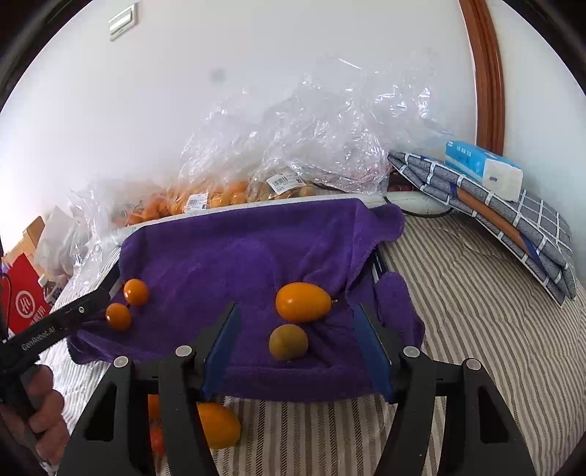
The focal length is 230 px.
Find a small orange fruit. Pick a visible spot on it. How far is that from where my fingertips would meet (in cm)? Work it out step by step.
Where the fingertips would meet: at (298, 311), depth ≈ 12.9 cm
Small orange fruit: at (300, 301), depth ≈ 16.2 cm
Forward = object depth - fingertip depth = 16.2 - 12.9 = 3.3 cm
Right of the fingertips ≈ 0.1 cm
Down from the fingertips ≈ 0.2 cm
Total distance = sqrt(forward^2 + right^2 + down^2) = sqrt(3.3^2 + 0.1^2 + 0.2^2) = 3.3 cm
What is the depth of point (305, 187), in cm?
33.8
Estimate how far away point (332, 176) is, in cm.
29.1
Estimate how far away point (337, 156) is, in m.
0.295
